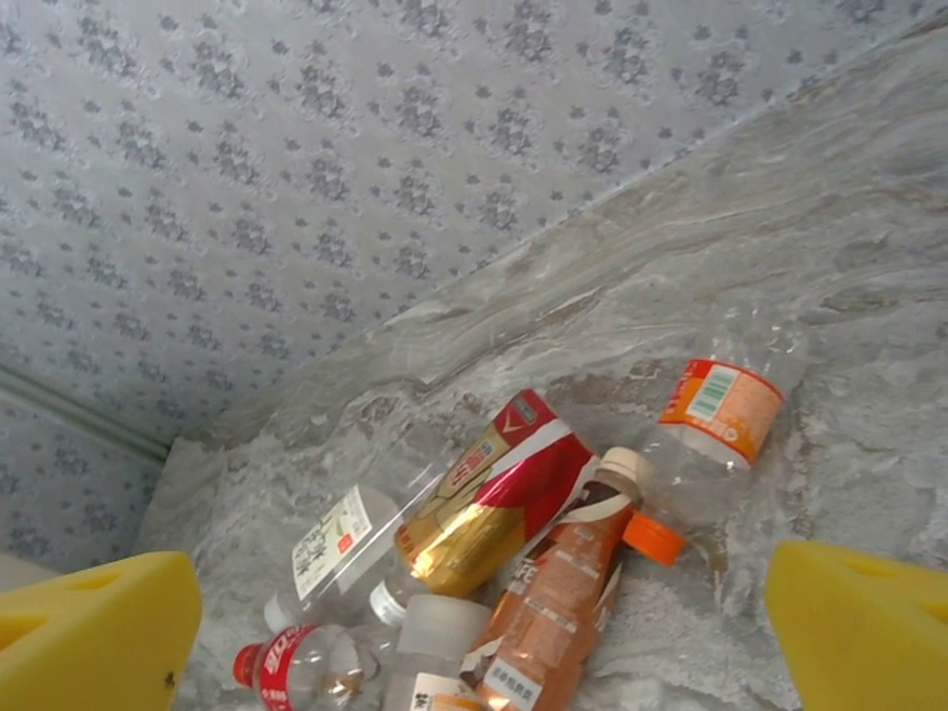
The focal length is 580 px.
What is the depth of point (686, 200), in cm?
48.9
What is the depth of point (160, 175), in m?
0.56
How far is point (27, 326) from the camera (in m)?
0.71
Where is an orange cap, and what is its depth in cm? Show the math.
Location: (653, 539)
Opposite edges: (629, 526), (678, 553)
Size in the image = sqrt((678 - 629)**2 + (553 - 526)**2) = 56 px
Physical size ~ 2.9 cm
Depth = focal length * physical size / size in the image = 580 * 2.9 / 56 = 30.0 cm
